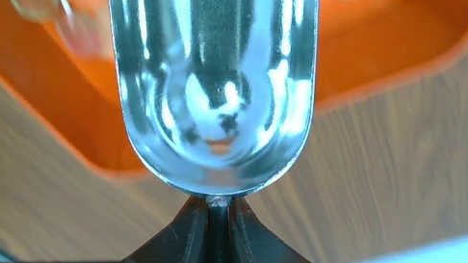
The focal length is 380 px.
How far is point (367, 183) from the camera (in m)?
0.315
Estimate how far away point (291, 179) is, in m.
0.301
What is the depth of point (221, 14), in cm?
8.4
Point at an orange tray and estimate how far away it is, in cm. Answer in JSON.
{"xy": [414, 21], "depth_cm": 18.2}
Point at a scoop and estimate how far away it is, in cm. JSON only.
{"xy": [216, 26], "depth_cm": 8.5}
